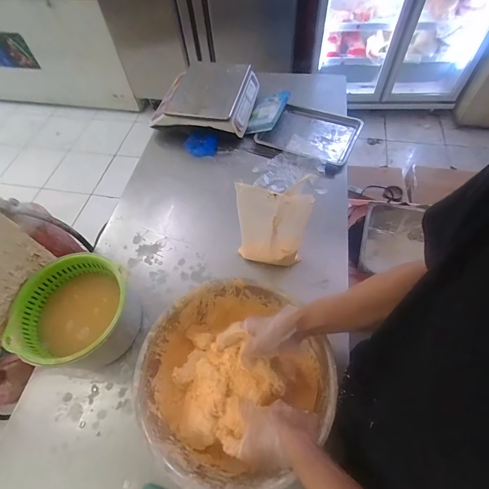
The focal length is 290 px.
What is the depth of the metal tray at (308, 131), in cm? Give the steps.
Opposite edges: (255, 133), (349, 157)
Real size ≈ 32.6 cm
Apparent size = sqrt((349 - 255)^2 + (157 - 133)^2) = 97 px
Distance from the camera = focal length * real size / apparent size = 290 * 32.6 / 97 = 97.5 cm
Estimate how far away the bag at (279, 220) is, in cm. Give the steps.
Opposite edges: (294, 184), (293, 264)
Real size ≈ 18.2 cm
Apparent size = sqrt((294 - 293)^2 + (264 - 184)^2) = 80 px
Distance from the camera = focal length * real size / apparent size = 290 * 18.2 / 80 = 66.0 cm
